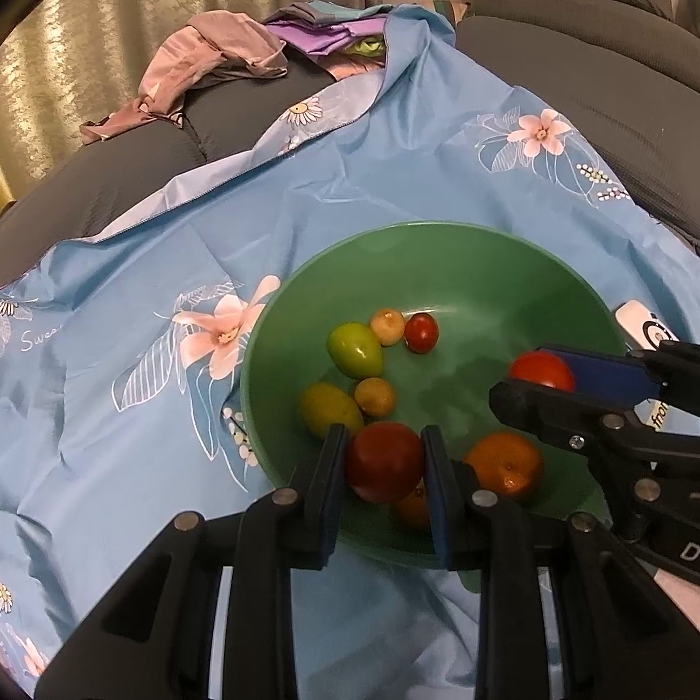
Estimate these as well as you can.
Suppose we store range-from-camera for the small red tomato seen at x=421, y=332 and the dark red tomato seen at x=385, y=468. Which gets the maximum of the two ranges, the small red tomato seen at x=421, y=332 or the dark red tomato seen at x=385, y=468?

The small red tomato.

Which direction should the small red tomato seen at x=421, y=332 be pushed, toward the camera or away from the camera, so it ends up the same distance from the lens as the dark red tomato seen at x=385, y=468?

Toward the camera.

